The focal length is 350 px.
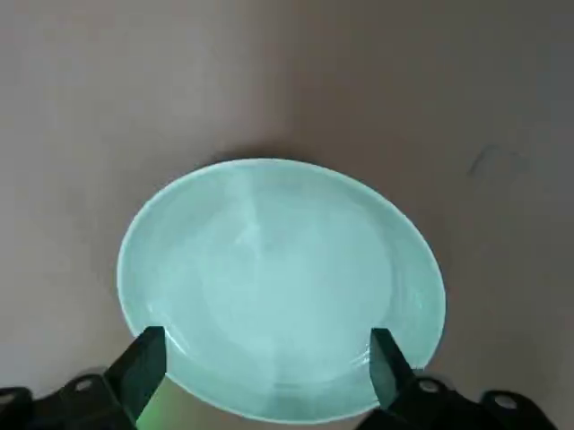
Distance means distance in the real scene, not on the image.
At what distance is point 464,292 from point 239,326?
14.9cm

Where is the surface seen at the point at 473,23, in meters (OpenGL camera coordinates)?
(0.084, 0.090, -0.157)

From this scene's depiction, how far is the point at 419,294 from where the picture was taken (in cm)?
20.4

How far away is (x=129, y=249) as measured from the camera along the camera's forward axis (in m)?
0.192

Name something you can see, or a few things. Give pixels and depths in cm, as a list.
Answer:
- green plate (280, 287): 22.5 cm

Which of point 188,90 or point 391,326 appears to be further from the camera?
point 391,326

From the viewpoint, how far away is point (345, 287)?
0.219 meters

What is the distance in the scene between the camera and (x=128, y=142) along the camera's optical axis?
20.3cm

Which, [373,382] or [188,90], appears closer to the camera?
[373,382]

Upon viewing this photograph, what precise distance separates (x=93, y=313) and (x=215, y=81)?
20.1 centimetres

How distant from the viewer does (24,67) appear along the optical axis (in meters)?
0.190

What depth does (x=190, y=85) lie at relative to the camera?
0.185 meters

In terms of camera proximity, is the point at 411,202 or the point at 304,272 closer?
the point at 411,202

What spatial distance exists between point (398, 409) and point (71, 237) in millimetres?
236

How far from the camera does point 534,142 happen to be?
0.176 meters

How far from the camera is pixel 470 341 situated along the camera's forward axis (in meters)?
0.234

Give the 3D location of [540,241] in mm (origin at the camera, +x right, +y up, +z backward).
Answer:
(144, -12, -198)

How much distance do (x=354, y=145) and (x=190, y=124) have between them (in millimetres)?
91
